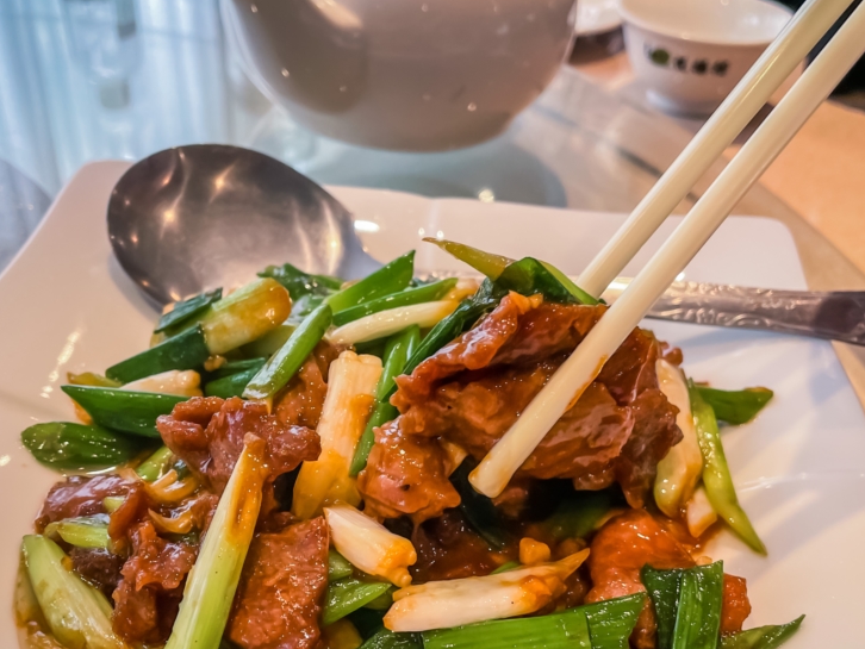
How much distance separates the camera from the scallion green at pixel <692, 644>? Measure in inches. Leave out the unit.
=> 8.2
How much distance separates the camera from the sliced beef at pixel <504, 392>? Measure in inches. Leave out the unit.
=> 8.4
How much distance separates the camera from the surface at <296, 607>? Measure in inches. Leave out the unit.
=> 8.2
How much distance separates the camera from the stir-fried beef dish? Measure in inches. Leave out the unit.
=> 8.5
How much distance separates the camera from the surface at <373, 337>? Measure in inches. Leave out the unit.
=> 10.0
